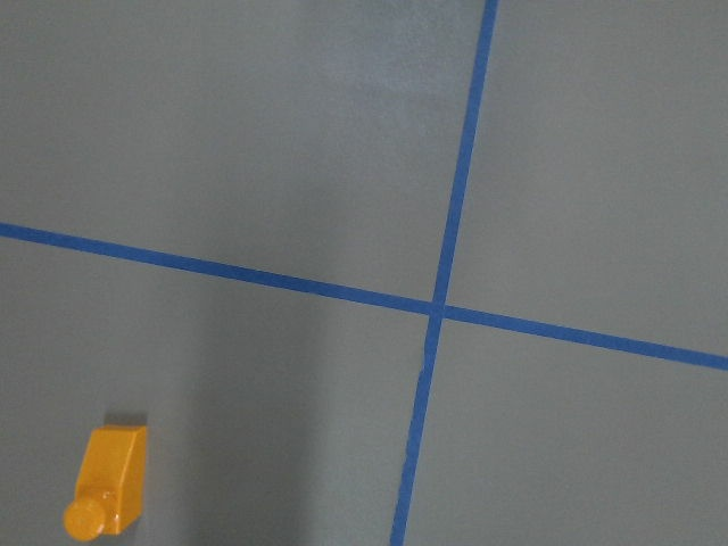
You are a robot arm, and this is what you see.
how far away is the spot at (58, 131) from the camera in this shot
Its depth is about 15.6 inches.
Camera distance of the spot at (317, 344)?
Depth: 15.3 inches.
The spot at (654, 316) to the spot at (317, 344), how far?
Around 9.9 inches, point to point.
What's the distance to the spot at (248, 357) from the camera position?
I'd estimate 15.2 inches.
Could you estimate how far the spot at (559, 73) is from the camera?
I'd estimate 15.9 inches.
